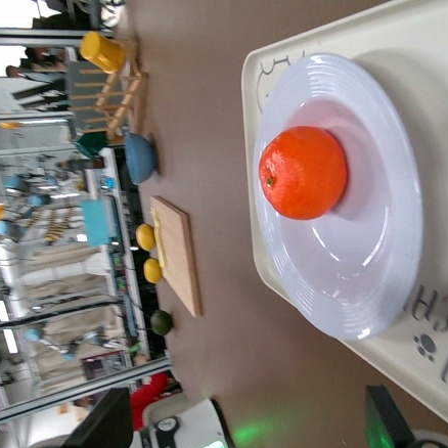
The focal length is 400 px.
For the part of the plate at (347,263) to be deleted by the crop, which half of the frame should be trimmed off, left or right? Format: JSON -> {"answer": "right"}
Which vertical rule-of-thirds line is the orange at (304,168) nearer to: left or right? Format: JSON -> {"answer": "right"}
